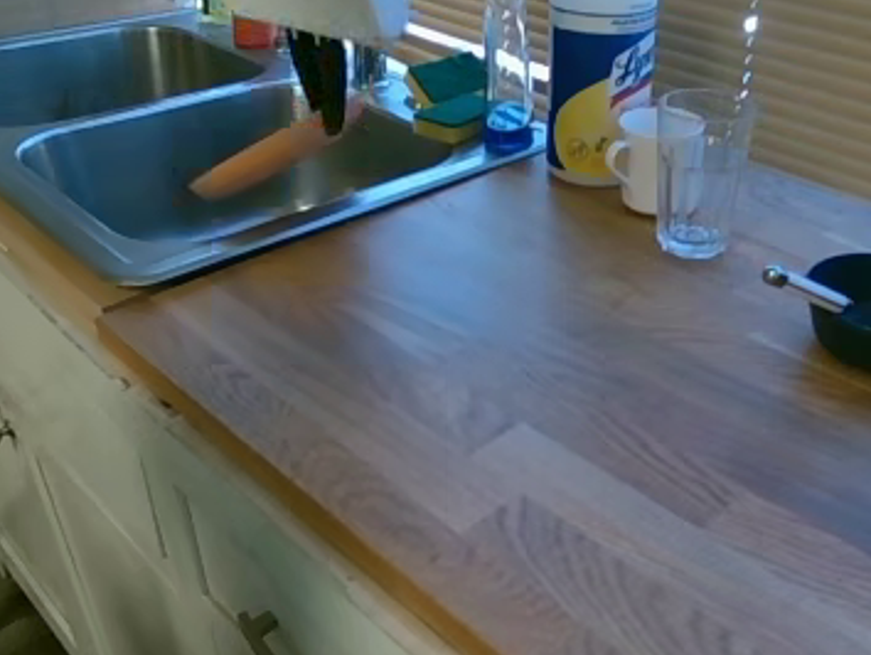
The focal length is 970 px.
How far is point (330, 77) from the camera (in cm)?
85.9
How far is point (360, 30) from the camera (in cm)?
79.2
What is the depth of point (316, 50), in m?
0.85
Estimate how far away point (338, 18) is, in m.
0.80
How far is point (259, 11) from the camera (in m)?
0.85
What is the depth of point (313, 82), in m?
0.87
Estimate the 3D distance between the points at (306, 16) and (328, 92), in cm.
7.1
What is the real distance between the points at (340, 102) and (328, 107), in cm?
1.4
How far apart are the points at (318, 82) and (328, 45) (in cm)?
4.2
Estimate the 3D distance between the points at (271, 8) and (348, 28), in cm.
9.2
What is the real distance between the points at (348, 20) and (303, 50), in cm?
8.1
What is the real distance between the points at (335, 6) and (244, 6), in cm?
11.9
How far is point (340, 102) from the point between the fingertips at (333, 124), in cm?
2.6
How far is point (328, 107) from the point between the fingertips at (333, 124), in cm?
2.8
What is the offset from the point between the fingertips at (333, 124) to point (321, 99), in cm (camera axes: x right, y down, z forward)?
-0.6, -1.7, -2.5
